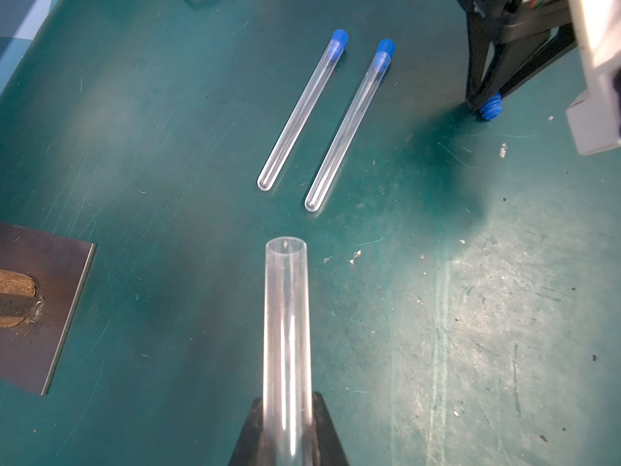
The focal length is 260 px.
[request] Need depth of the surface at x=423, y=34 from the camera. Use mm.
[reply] 265 millimetres
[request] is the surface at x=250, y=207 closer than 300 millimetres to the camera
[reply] yep
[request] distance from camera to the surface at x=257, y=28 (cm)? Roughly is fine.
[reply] 29 centimetres
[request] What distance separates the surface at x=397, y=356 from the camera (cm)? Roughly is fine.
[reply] 19 centimetres
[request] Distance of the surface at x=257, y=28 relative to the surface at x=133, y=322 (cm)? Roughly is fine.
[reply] 30 centimetres
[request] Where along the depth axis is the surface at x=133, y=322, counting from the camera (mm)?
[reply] 216 millimetres
